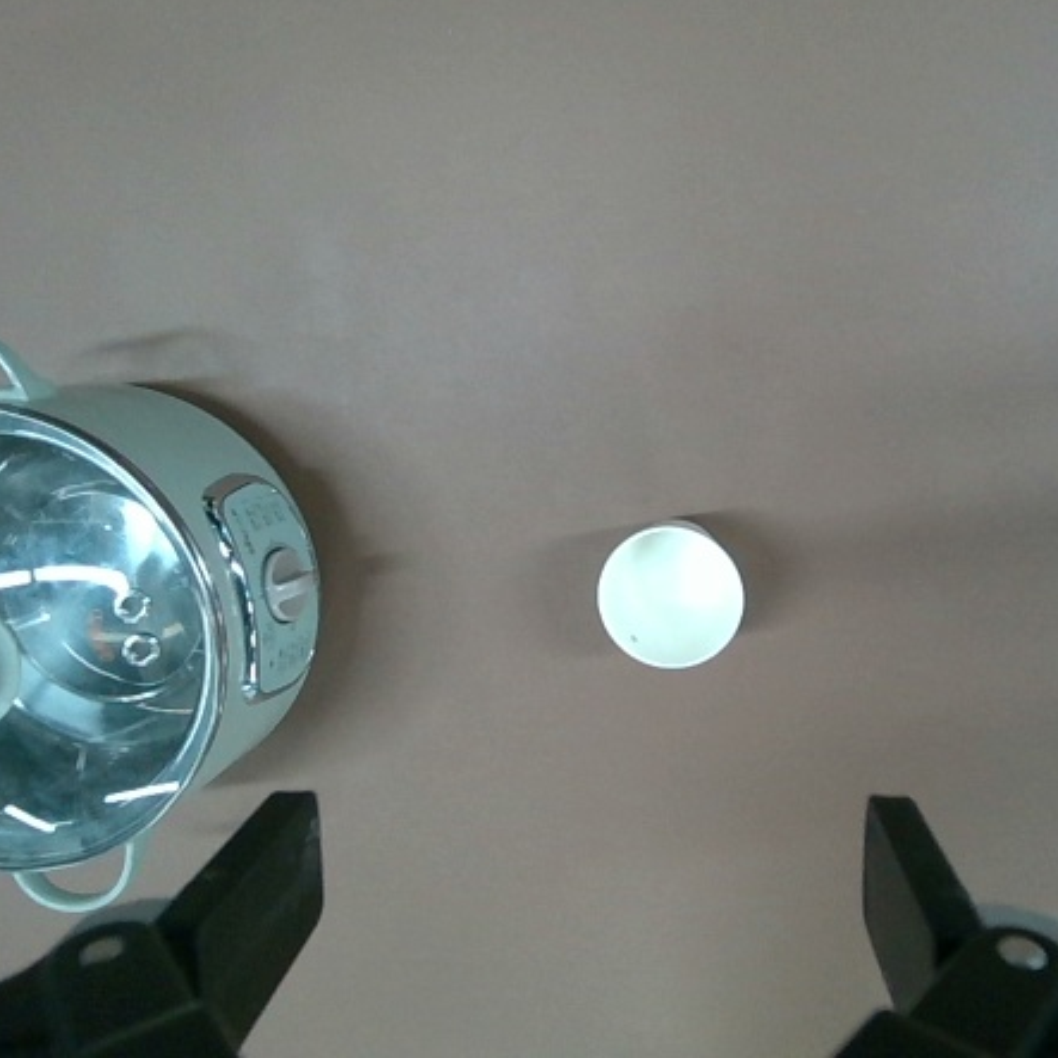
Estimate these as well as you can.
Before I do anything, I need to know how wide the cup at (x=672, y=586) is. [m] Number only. 0.080
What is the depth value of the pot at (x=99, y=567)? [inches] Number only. 19.9
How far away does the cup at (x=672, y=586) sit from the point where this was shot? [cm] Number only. 52.2
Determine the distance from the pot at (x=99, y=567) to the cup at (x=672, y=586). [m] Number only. 0.316
